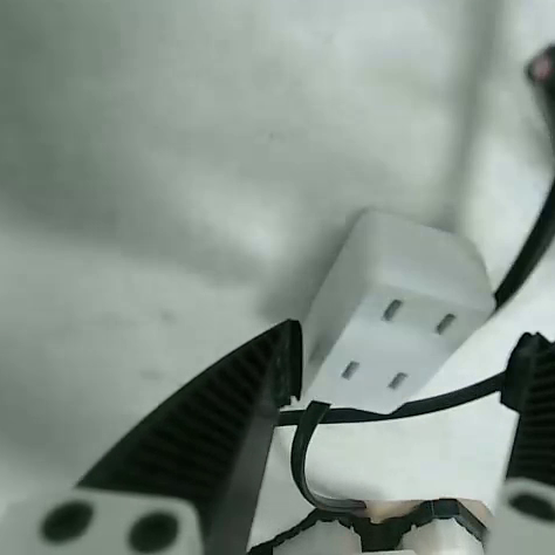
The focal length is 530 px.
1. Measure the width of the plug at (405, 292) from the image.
I'd put it at 3.4 centimetres.
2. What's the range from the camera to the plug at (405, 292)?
It's about 10.3 centimetres away.
